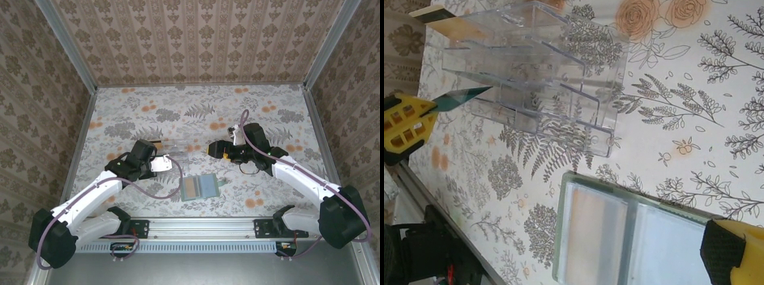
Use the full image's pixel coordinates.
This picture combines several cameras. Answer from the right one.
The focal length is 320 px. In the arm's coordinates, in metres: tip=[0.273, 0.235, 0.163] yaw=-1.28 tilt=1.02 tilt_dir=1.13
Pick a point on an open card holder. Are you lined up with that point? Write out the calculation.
Open card holder: at (623, 247)
Where the gripper would land if lowered vertically: (741, 200)
Offset right in the picture ≈ -0.083 m
Offset up in the picture ≈ -0.039 m
Picture right, in the arm's axes = (cos(yaw), sin(yaw)) = (cos(-1.28), sin(-1.28)) = (0.287, -0.958)
Picture up, in the arm's axes = (-sin(yaw), cos(yaw)) = (0.958, 0.287)
Move = offset right · picture right + offset up · picture up = -0.083 · (0.287, -0.958) + (-0.039) · (0.958, 0.287) = (-0.061, 0.068) m
Goal = tip + move = (0.273, 0.235) + (-0.061, 0.068) = (0.212, 0.303) m
Length of the move = √((-0.061)² + 0.068²) = 0.091 m
Lined up (within 0.02 m)? 0.091 ≥ 0.02, so no
